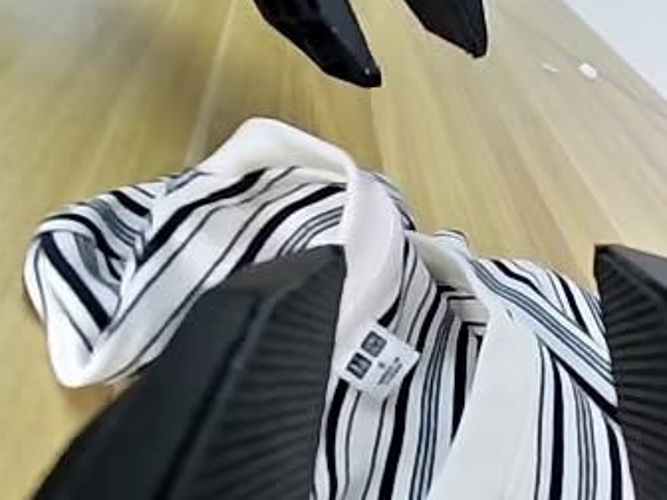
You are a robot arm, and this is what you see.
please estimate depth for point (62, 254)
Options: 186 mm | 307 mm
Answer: 186 mm
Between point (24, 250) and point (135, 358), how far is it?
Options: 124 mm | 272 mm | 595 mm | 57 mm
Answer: 57 mm
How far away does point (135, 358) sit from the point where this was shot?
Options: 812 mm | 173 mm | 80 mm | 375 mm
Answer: 173 mm
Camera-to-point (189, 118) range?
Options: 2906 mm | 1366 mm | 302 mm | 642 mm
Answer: 302 mm
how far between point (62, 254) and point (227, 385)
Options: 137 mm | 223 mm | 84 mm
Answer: 137 mm
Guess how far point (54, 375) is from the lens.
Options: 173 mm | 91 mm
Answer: 173 mm
